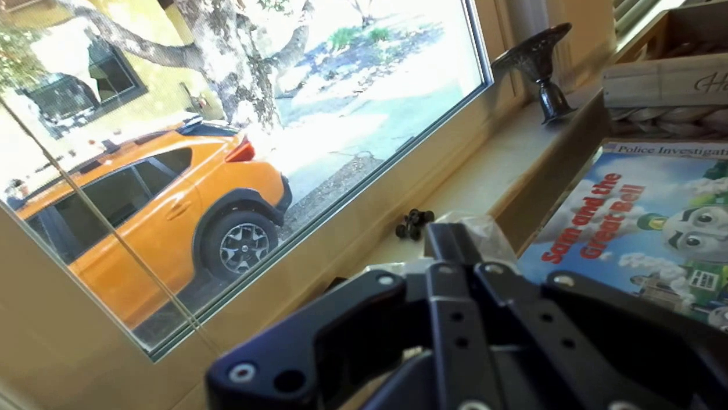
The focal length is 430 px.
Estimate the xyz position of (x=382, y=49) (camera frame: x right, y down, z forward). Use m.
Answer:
(0.020, -0.168, 0.460)

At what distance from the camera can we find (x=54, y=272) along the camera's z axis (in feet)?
0.911

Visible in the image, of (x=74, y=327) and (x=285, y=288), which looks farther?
(x=285, y=288)

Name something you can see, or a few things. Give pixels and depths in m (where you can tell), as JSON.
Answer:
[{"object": "bag", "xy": [493, 238]}, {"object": "picture book", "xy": [618, 227], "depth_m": 0.351}, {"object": "dark stemmed holder", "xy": [550, 99], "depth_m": 0.485}]

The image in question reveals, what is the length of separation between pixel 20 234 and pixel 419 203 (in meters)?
0.345

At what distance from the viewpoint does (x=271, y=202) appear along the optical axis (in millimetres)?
395

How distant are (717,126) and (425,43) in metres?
0.302

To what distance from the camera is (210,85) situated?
1.153 ft

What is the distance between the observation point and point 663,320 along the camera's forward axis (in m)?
0.102

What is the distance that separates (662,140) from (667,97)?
4.2cm

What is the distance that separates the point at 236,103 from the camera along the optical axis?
367 mm

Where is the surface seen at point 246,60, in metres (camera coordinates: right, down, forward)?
(-0.102, -0.125, 0.369)

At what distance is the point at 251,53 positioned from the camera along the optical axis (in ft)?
1.217

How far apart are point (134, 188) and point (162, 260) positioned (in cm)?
6.0

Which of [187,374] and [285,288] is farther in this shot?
[285,288]

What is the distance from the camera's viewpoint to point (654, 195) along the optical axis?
1.201 ft

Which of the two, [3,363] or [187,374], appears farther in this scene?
[187,374]

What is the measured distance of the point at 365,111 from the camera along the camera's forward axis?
454mm
